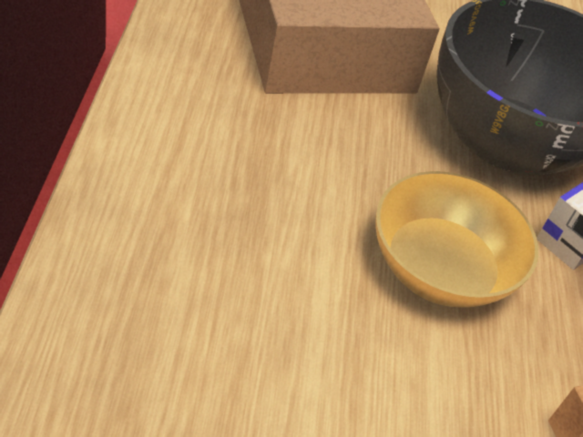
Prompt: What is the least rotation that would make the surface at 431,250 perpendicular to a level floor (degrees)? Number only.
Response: 90

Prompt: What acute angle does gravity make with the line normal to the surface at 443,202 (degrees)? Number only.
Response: 58

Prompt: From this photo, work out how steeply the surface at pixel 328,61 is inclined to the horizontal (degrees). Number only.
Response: 90

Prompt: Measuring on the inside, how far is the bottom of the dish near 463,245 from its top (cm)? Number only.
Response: 3.0

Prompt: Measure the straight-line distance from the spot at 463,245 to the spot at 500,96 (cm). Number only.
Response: 10.4

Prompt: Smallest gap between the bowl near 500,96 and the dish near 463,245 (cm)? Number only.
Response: 3.3

